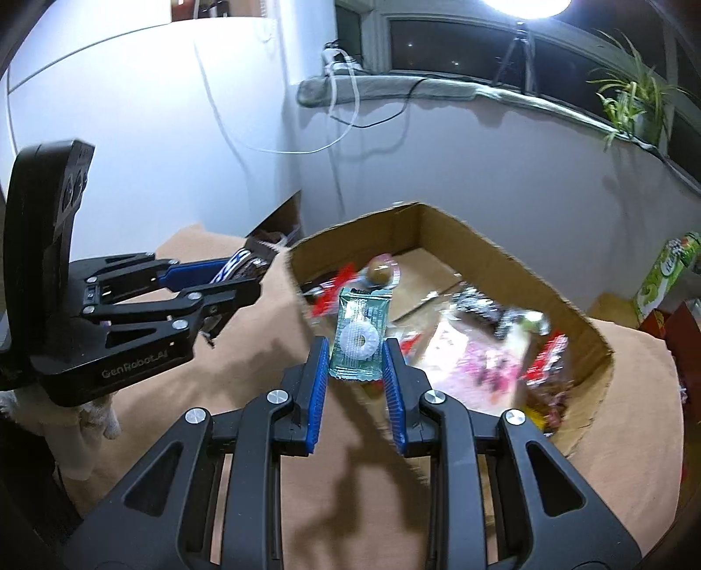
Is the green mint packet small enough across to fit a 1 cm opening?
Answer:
No
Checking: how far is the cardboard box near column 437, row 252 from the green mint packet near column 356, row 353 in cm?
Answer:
21.0 cm
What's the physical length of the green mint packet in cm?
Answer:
4.3 cm
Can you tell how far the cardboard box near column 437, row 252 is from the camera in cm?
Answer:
29.6 cm
